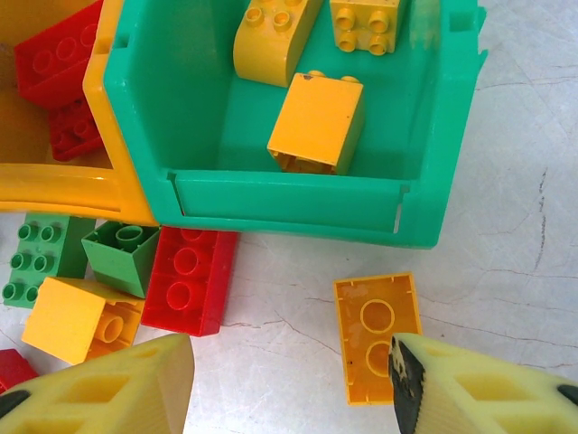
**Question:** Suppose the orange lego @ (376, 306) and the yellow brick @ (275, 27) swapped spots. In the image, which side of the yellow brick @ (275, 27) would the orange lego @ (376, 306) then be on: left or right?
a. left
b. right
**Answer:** a

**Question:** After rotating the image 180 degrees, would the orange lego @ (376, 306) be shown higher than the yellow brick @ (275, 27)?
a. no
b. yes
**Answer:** b

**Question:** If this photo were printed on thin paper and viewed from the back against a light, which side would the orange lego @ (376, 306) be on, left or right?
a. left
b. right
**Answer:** a

